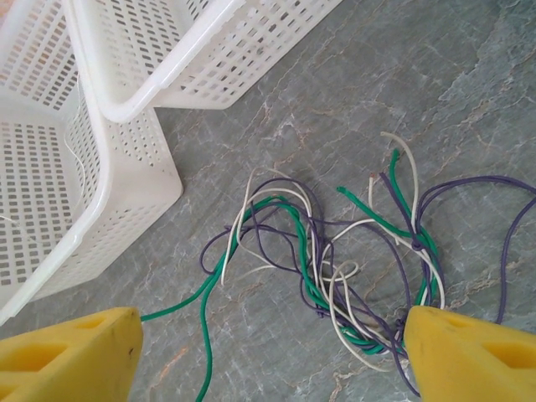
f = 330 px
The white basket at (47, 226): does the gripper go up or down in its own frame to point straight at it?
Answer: down
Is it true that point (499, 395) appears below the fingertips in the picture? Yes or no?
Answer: yes
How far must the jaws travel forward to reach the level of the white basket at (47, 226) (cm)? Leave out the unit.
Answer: 28
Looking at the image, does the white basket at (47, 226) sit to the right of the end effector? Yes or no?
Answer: no
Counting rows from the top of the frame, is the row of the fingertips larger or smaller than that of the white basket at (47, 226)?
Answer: larger
